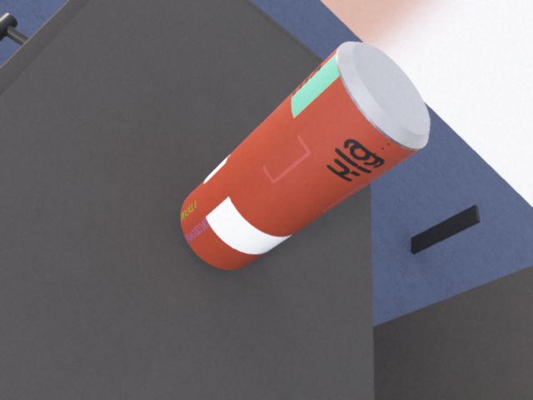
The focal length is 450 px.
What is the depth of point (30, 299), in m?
0.18
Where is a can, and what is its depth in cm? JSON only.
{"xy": [307, 157], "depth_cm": 18.0}
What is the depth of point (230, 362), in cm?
22.8
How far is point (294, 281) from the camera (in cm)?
28.4
